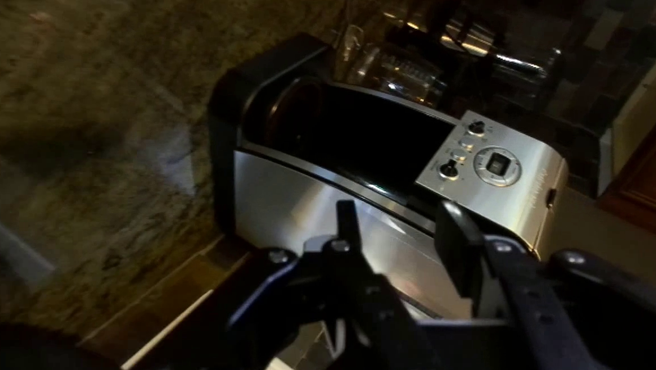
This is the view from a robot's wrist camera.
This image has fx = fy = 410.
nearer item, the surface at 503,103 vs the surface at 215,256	surface at 215,256
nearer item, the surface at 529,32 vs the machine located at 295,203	machine located at 295,203
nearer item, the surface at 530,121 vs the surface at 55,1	surface at 55,1
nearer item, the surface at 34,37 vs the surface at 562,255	surface at 562,255
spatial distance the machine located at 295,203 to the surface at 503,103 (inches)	38.1
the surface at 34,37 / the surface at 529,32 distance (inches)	45.2
